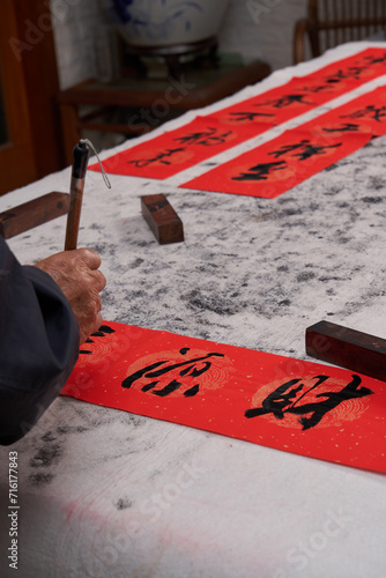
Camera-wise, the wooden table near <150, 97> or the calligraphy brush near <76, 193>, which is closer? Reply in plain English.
The closer one is the calligraphy brush.
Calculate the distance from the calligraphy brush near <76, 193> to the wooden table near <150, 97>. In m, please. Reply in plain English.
2.43 m
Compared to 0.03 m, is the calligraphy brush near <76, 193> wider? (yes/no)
no
